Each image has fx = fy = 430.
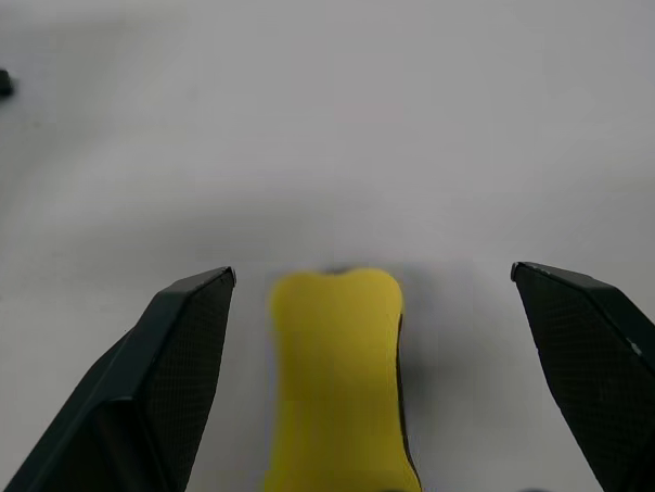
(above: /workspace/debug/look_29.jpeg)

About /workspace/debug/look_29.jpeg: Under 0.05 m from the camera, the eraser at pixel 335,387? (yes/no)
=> no
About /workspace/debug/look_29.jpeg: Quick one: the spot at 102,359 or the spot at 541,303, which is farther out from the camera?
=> the spot at 541,303
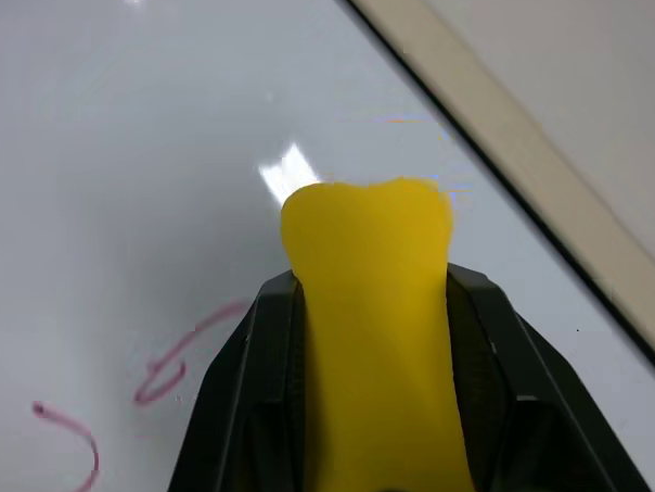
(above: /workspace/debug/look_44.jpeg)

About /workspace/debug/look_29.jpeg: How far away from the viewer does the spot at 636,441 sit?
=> 0.063 m
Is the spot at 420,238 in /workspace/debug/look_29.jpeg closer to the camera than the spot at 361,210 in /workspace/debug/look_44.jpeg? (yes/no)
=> no
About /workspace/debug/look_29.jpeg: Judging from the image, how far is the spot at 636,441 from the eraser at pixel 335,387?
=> 0.066 m
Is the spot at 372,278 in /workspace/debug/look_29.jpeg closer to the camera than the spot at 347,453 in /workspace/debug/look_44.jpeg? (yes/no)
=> no
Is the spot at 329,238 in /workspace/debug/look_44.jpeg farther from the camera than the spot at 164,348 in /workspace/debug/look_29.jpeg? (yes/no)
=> yes
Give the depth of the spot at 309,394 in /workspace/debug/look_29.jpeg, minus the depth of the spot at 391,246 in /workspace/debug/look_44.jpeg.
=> 0.022 m
